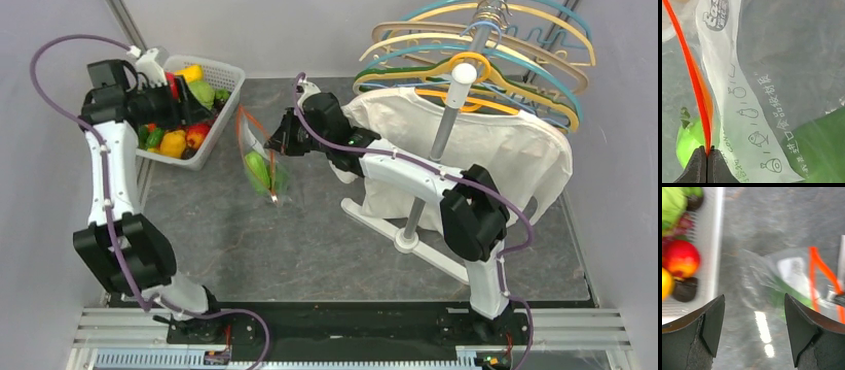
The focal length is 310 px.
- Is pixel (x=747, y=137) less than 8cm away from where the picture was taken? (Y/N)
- N
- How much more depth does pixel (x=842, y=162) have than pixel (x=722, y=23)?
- 7.4cm
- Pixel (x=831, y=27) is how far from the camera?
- 34.4cm
